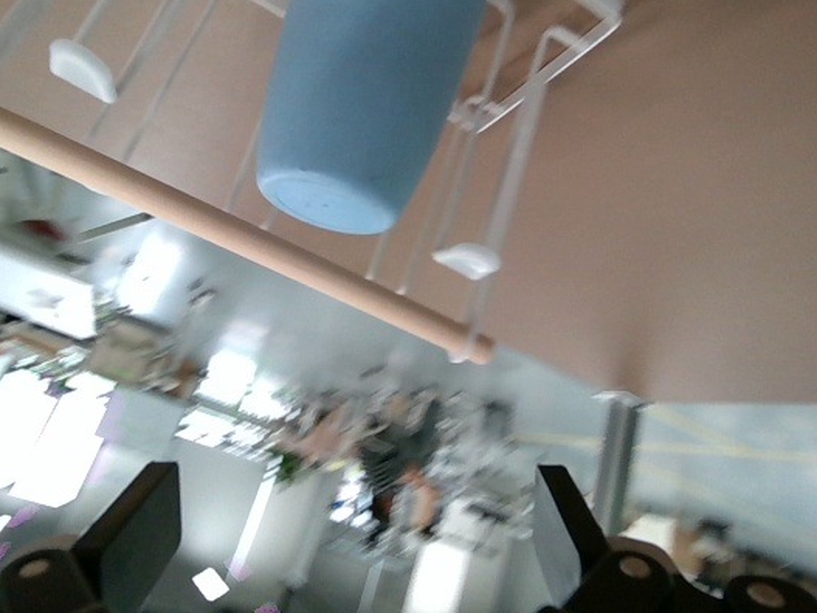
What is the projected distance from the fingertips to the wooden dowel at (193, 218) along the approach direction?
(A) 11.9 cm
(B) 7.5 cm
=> B
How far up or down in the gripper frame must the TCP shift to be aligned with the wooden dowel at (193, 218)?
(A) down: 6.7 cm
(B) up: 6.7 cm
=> B
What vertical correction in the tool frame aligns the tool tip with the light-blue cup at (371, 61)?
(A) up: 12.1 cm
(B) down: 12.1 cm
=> A
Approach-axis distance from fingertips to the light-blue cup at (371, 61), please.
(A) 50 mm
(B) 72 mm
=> A
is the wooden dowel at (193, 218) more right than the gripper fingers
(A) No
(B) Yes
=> A
